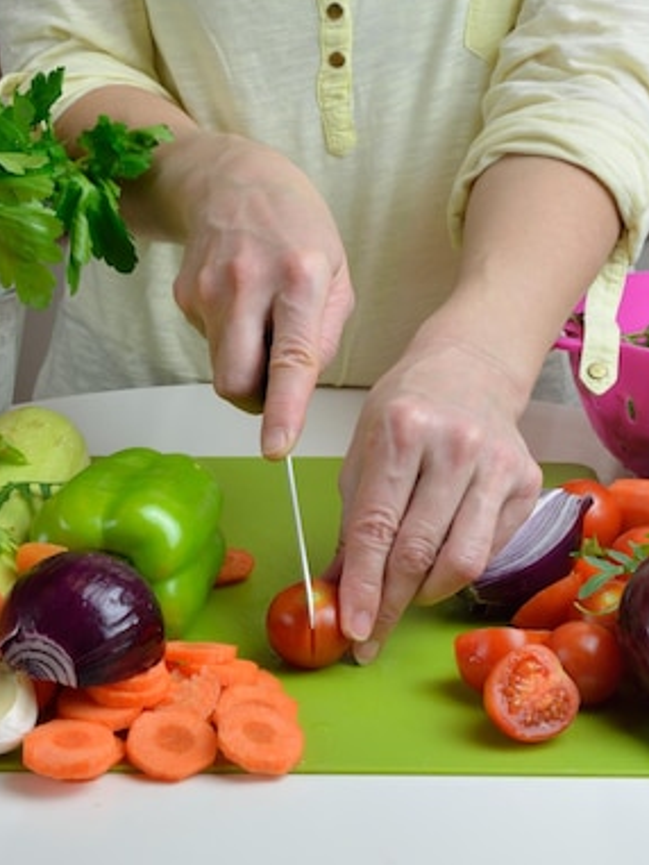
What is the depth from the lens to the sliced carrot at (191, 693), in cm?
94.7
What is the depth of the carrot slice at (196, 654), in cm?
98.8
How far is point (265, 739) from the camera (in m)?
0.908
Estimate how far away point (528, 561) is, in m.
1.065
